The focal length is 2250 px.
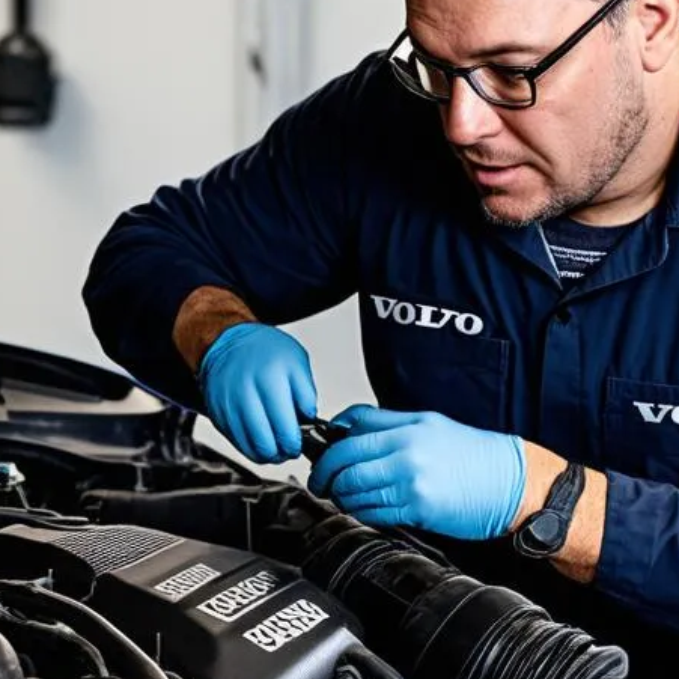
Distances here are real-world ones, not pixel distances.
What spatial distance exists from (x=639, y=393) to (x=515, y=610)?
411 millimetres

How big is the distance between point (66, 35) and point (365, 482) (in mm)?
3612

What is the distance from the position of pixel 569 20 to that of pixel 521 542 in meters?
0.46

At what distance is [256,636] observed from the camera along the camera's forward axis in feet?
5.59

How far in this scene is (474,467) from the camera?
191 centimetres

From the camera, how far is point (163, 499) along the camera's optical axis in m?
2.10

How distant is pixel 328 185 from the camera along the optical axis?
94.3 inches

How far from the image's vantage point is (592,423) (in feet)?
7.09

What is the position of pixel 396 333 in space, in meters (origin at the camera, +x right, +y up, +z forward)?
(0.06, 0.01, 2.29)

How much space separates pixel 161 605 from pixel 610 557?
412 mm

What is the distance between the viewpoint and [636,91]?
2058mm

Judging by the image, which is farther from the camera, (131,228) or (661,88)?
(131,228)

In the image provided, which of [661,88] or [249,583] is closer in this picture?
[249,583]

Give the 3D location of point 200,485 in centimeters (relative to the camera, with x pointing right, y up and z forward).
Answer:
(-14, -15, 234)

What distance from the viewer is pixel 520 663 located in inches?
67.5

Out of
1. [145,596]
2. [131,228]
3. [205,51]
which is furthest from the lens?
[205,51]

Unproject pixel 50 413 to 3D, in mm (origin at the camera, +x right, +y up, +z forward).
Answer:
(-316, -81, 2465)

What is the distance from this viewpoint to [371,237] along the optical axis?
7.66 ft

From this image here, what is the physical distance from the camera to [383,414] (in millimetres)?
1971

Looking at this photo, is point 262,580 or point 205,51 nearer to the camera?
point 262,580

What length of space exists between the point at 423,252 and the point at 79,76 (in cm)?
325

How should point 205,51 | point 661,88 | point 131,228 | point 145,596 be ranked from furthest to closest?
point 205,51, point 131,228, point 661,88, point 145,596

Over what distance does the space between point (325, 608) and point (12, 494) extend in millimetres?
461
